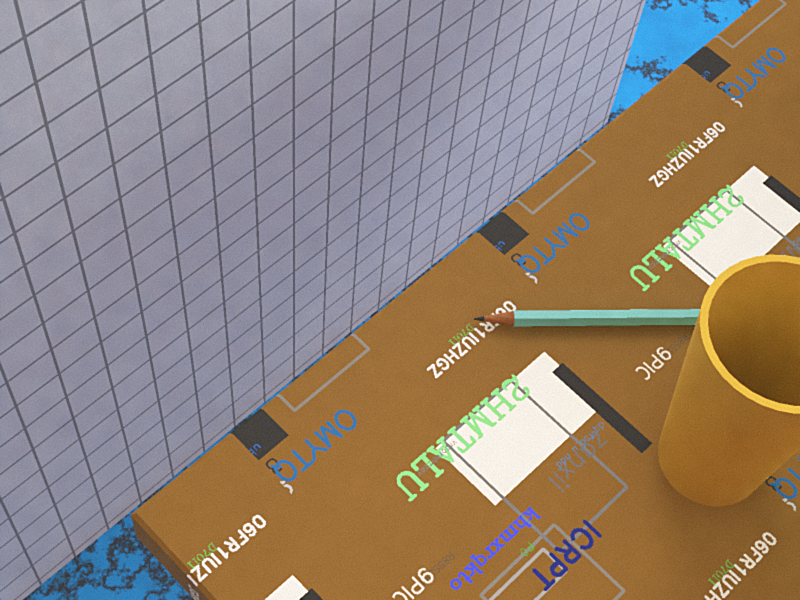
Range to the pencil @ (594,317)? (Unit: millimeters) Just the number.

640

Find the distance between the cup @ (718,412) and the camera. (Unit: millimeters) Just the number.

530

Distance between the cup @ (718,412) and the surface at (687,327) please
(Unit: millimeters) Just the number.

124

